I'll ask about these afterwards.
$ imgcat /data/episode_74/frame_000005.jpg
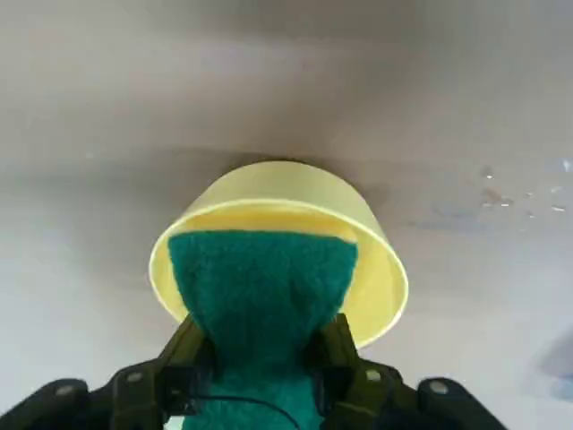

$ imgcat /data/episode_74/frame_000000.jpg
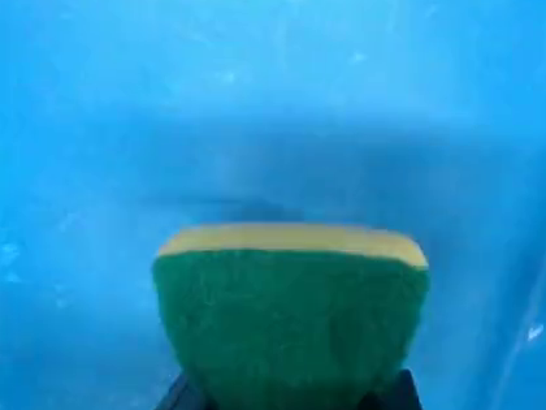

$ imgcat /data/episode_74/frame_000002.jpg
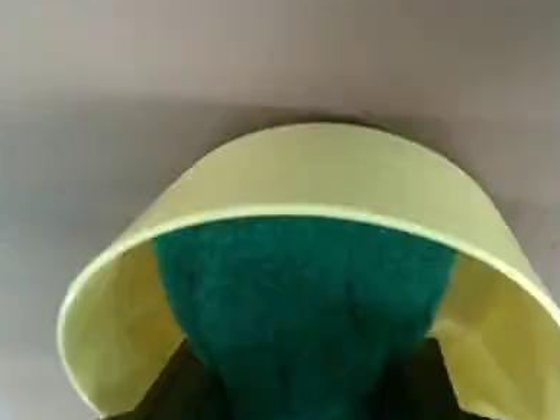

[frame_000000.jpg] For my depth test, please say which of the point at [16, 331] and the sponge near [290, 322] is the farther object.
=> the point at [16, 331]
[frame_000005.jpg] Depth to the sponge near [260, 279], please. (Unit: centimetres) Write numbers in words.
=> twelve centimetres
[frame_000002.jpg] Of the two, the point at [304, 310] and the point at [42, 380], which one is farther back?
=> the point at [42, 380]
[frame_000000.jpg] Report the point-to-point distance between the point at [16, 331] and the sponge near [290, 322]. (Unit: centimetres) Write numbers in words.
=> fourteen centimetres
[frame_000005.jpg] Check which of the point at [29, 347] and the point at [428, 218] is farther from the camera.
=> the point at [29, 347]
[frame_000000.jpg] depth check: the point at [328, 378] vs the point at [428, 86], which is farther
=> the point at [428, 86]
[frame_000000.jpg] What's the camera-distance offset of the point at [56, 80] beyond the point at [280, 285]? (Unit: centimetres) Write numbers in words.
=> seven centimetres
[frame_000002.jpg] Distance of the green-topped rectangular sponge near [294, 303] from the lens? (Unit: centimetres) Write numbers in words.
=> twelve centimetres
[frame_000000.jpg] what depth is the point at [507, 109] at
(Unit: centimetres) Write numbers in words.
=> eighteen centimetres
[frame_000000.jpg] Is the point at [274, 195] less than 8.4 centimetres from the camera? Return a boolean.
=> false
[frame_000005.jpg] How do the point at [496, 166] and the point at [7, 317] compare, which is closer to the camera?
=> the point at [496, 166]
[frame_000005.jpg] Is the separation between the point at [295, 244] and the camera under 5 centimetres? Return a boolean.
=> false
